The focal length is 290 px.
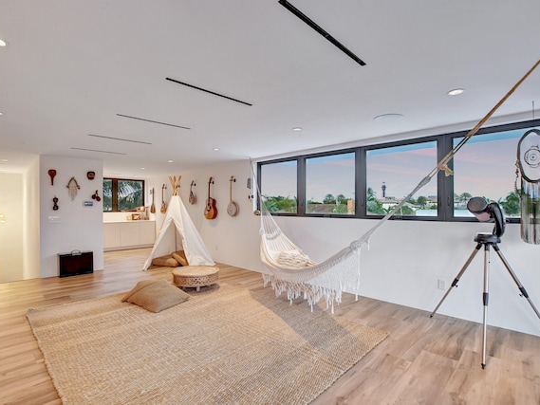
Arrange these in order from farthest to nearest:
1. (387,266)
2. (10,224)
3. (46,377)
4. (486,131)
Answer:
(10,224) > (387,266) > (486,131) > (46,377)

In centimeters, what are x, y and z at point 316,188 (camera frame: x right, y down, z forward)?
(74, -23, 463)

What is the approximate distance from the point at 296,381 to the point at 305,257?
6.15ft

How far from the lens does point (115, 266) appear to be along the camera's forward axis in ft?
18.9

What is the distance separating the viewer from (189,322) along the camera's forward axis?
119 inches

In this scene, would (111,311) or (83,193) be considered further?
(83,193)

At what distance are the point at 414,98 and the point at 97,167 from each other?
18.0 ft

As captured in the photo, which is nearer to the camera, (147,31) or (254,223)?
(147,31)

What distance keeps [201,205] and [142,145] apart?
2.67m

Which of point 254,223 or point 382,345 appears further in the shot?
point 254,223

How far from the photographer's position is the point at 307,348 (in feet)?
8.11

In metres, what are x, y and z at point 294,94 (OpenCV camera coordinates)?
(0.20, -0.87, 2.31)

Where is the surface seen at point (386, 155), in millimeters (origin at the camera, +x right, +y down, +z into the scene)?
(1554, -633, 3863)

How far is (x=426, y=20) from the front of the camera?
139 cm

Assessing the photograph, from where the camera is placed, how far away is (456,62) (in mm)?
1798

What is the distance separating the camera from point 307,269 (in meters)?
3.12

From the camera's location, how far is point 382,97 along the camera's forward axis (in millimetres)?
2388

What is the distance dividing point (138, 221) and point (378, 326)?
712 centimetres

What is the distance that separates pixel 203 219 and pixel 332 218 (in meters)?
3.39

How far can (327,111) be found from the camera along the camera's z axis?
8.99 ft

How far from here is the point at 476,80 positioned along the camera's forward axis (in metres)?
2.06

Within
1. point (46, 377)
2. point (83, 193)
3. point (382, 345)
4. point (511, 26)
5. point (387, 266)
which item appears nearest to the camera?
point (511, 26)

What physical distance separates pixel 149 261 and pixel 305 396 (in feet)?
14.5
